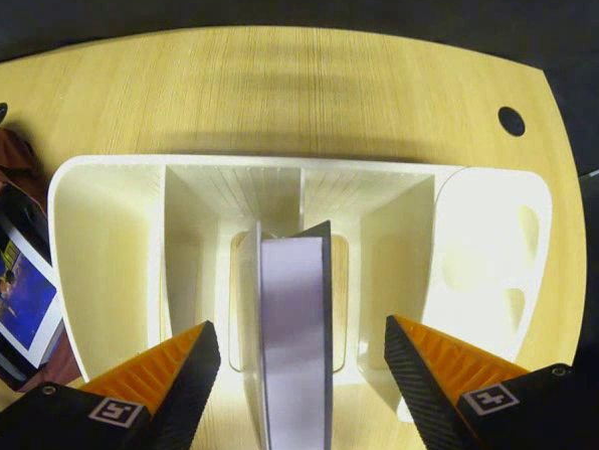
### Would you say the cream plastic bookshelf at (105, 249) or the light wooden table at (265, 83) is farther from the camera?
I'd go with the light wooden table.

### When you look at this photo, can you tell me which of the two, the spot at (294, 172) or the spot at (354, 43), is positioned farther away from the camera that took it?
The spot at (354, 43) is farther.

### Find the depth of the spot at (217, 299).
Looks like 33.7 cm.

